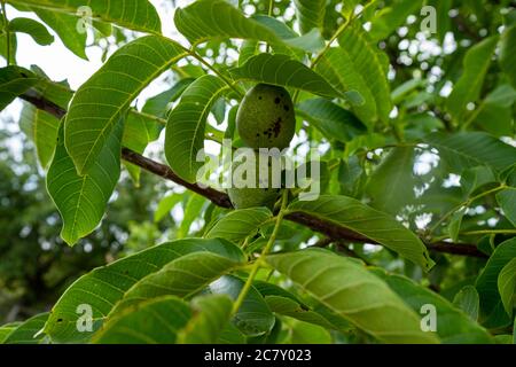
### Which of the two, the unripe walnut at <266, 117> or the leaf stem at <262, 255>, is further from the camera?
unripe walnut

### 2 cm: is the unripe walnut at <266, 117> wider than that?
yes

### How far does the camera sit from the brown branch at <226, 201> (cm)?
67.5

